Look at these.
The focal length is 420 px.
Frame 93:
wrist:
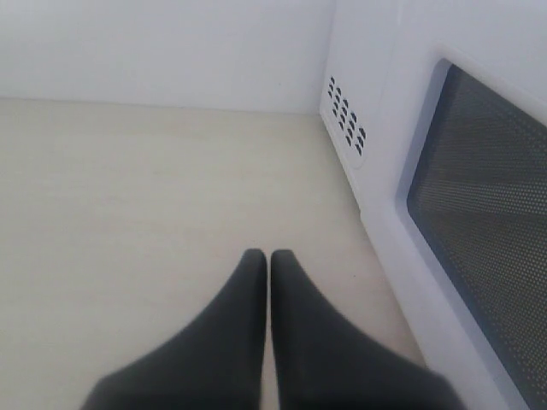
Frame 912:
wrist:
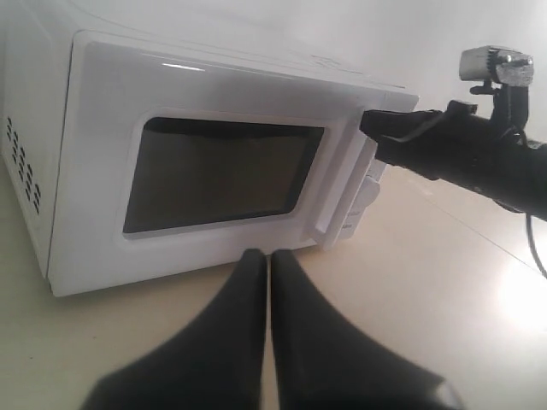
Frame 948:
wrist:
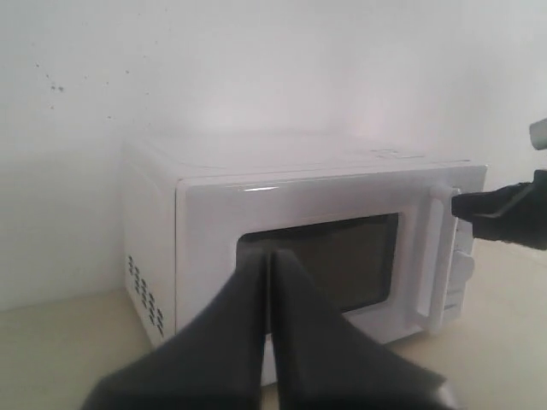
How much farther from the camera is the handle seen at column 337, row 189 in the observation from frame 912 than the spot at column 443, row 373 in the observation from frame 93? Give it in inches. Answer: 10.0
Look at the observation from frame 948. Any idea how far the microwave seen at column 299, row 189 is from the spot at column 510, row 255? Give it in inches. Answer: 29.6
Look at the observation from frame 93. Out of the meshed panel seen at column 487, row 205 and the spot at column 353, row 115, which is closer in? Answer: meshed panel seen at column 487, row 205
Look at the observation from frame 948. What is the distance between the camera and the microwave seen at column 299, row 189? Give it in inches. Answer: 16.3
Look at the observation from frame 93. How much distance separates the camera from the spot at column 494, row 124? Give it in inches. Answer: 9.6
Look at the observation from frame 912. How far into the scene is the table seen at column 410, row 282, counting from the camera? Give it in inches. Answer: 24.9
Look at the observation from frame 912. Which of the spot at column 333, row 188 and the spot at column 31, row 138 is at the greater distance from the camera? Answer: spot at column 333, row 188
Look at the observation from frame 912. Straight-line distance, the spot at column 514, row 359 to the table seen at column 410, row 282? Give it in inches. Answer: 6.2
